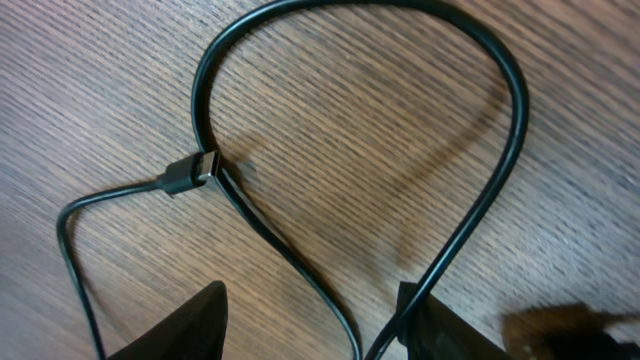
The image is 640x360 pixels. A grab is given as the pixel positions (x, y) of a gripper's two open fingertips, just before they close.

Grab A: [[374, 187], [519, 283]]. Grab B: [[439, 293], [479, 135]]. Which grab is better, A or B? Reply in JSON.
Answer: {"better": "A", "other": "slips"}

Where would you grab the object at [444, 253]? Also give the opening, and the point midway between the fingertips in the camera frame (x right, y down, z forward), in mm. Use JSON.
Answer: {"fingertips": [[375, 186], [541, 260]], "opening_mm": 50, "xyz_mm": [39, 12, 90]}

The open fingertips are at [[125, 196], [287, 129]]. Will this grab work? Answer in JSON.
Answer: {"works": true}

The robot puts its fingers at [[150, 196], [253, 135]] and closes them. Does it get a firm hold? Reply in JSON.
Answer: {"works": true}

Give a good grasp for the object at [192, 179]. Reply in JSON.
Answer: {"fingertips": [[145, 162], [256, 178]]}

